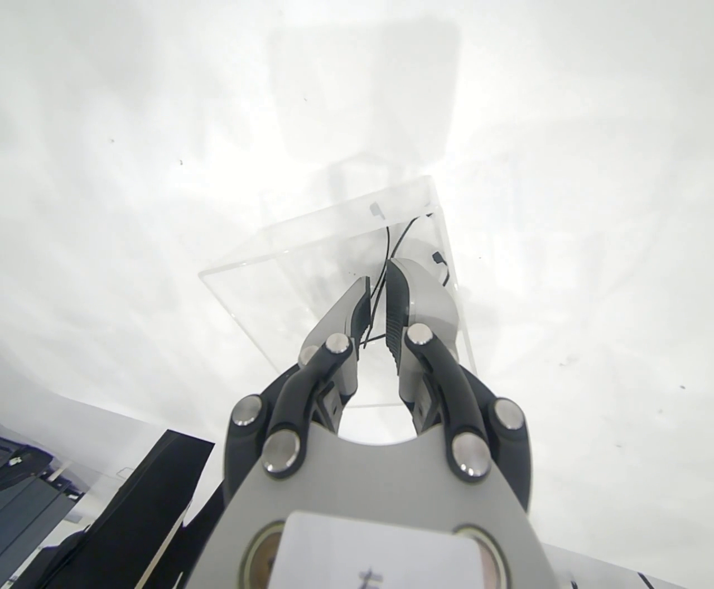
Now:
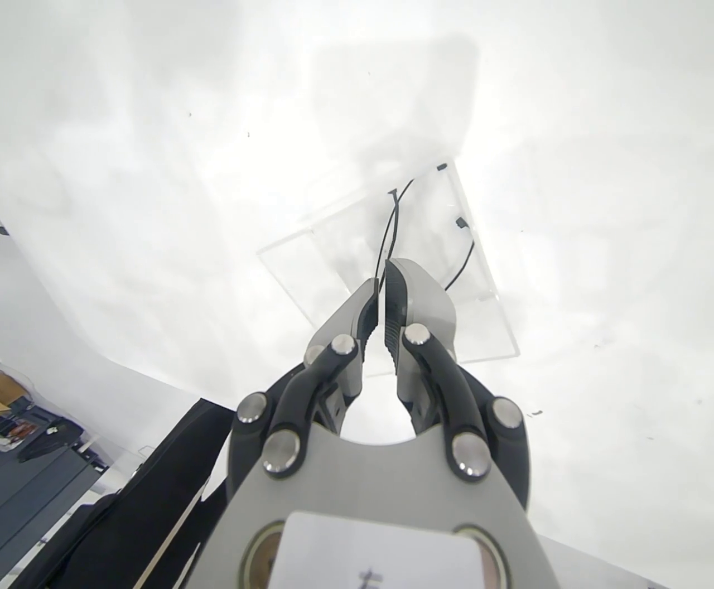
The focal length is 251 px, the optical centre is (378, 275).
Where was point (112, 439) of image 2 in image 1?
[87, 464]
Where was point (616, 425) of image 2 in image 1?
[585, 435]
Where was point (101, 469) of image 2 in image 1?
[76, 497]
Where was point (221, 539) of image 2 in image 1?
on the gripper
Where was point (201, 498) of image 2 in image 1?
[183, 523]
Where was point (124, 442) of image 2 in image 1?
[99, 466]
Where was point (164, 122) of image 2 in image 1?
[84, 150]
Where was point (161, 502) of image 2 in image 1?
[138, 533]
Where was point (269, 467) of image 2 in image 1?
on the gripper
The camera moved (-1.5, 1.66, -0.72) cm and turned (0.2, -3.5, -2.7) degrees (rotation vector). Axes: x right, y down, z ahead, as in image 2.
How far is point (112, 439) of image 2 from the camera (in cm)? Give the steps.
In image 1: (87, 464)
Lens distortion: small
With the camera's turn undone = (87, 464) rotated by (-0.2, 3.5, 2.7) degrees = (112, 440)
Shift in y = 440 - 439 = 1 px, too small to triangulate
Depth by eye ~ 310.6 cm
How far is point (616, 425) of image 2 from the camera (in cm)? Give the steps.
In image 1: (585, 435)
Lens distortion: small
With the camera's turn undone = (585, 435) rotated by (-0.2, 3.5, 2.7) degrees = (604, 455)
Shift in y = 455 - 425 = 30 px
Pixels from centre = 455 - 275 = 180 px
Depth = (focal length * move down - pixels from centre * move ahead) / shift = (251 * 1.66 - 180 * (-0.72)) / 30 = (416.66 - (-129.6)) / 30 = 546.26 / 30 = 18.2 cm
